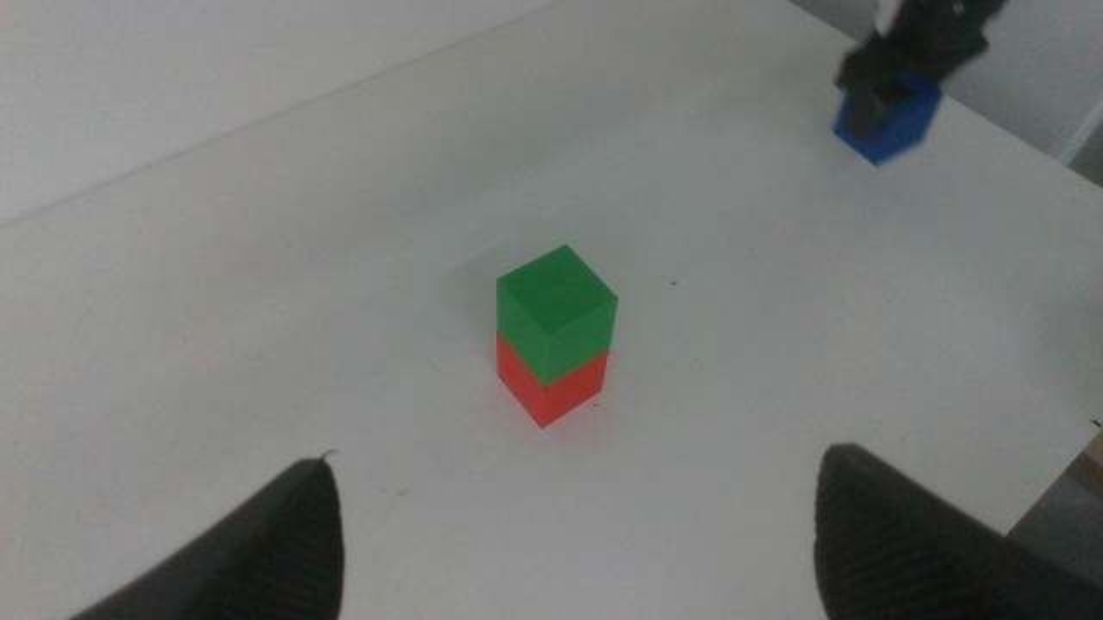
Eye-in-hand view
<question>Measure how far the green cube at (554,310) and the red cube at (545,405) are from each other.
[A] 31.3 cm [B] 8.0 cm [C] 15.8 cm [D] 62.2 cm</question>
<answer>[B]</answer>
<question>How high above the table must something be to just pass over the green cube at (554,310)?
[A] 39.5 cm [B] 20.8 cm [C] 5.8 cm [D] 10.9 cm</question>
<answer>[D]</answer>
